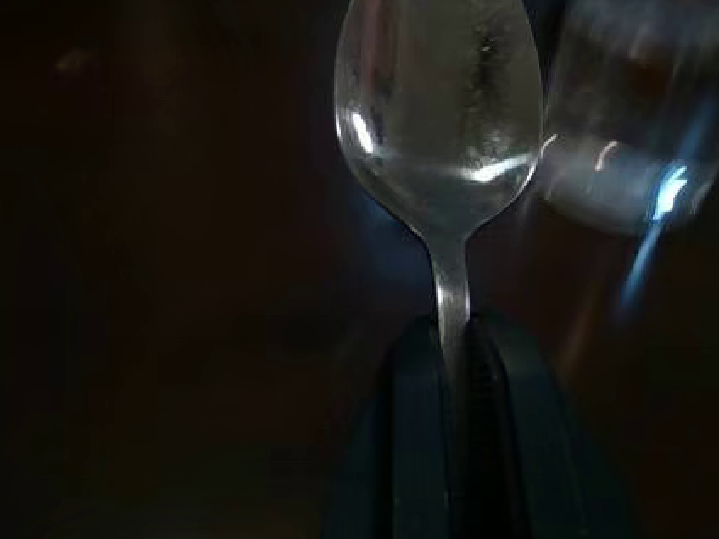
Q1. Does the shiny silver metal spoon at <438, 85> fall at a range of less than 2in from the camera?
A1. nope

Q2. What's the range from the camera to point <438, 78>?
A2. It's roughly 12.5cm from the lens.

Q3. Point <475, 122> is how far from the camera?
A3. Its depth is about 12.5cm.

